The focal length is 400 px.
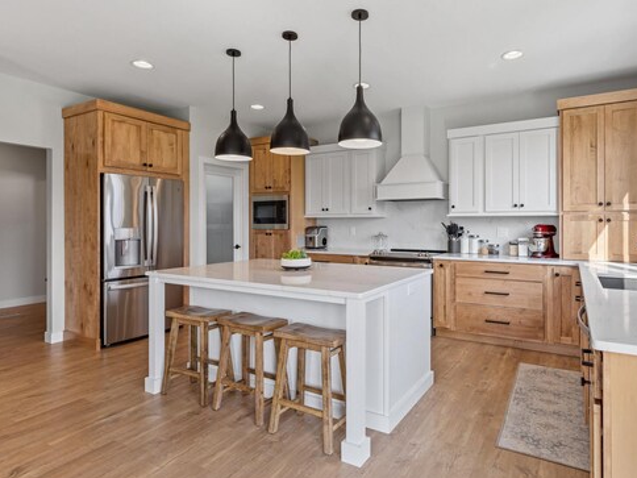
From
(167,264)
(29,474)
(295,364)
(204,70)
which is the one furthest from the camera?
(167,264)

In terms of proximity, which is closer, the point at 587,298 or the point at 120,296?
the point at 587,298

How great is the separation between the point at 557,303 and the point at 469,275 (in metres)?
0.83

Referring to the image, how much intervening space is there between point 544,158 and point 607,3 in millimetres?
1692

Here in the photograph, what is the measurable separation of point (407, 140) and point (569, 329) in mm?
2691

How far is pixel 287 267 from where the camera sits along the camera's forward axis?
118 inches

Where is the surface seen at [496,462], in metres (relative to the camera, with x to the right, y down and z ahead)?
(0.92, 1.15, 2.03)

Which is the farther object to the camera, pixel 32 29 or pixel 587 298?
pixel 32 29

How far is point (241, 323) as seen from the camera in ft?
8.67

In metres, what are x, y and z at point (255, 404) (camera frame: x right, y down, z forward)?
(-0.37, 1.01, 2.54)

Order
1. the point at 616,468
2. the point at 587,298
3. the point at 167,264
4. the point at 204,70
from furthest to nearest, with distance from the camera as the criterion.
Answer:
1. the point at 167,264
2. the point at 204,70
3. the point at 587,298
4. the point at 616,468

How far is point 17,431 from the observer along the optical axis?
2584 millimetres

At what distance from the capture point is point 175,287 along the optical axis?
484cm

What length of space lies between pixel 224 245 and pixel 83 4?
340 centimetres

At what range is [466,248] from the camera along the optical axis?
14.5 ft

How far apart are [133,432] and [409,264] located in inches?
114

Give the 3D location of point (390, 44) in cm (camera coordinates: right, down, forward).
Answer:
(57, -152, 306)

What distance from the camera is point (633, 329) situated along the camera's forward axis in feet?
4.18

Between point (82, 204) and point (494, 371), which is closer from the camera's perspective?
point (494, 371)

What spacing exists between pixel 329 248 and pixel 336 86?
7.54ft

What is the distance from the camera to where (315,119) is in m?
5.50

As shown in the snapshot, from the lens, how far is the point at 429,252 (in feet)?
15.5

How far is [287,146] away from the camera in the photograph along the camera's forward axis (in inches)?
112
